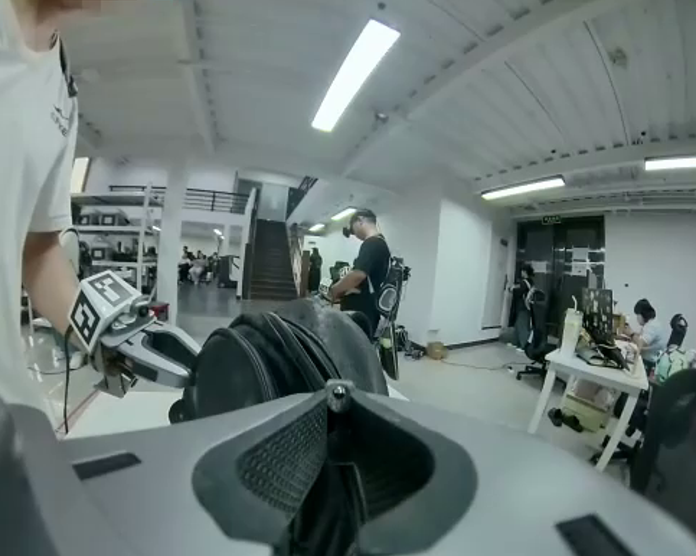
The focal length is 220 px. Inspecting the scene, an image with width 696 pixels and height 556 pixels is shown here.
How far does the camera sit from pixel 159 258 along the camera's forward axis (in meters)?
2.436

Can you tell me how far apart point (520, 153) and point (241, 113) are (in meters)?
3.541

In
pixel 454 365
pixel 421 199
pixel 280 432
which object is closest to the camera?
pixel 280 432

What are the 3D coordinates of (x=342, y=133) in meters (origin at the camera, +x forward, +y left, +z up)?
(2.555, 0.064, 1.885)

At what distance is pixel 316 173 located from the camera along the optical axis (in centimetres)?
341.0

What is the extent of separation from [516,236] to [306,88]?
4.881m

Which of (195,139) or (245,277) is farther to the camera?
(245,277)

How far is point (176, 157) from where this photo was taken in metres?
2.463

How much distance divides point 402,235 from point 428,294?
1.213 meters

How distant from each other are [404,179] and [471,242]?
1642mm

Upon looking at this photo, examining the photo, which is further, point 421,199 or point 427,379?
point 421,199

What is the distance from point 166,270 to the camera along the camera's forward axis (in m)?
2.486

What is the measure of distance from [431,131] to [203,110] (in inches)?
102.86

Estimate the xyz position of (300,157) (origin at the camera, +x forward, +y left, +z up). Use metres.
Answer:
(3.248, 0.756, 1.957)

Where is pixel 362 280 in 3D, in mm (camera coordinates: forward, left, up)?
(1427, -95, -14)

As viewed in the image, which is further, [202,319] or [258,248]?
[258,248]

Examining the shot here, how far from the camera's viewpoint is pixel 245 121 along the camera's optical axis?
230.2cm

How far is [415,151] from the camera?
9.158ft

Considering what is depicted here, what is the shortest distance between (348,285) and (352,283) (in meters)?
0.037

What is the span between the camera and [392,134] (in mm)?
2170

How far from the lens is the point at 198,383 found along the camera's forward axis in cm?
20.7

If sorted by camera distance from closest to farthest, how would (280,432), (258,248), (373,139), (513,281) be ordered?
(280,432) → (373,139) → (513,281) → (258,248)

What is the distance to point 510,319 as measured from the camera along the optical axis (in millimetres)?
4164
